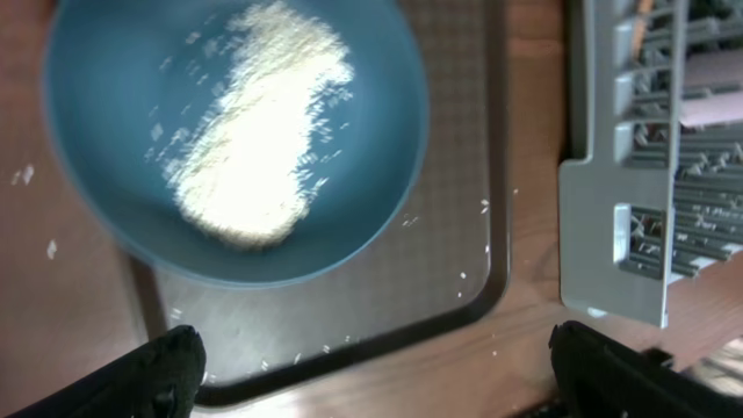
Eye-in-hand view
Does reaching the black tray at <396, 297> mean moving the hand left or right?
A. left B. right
B.
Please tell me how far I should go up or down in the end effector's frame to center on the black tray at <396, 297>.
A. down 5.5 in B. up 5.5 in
A.
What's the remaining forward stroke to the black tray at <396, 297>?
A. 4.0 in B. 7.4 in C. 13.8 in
B.
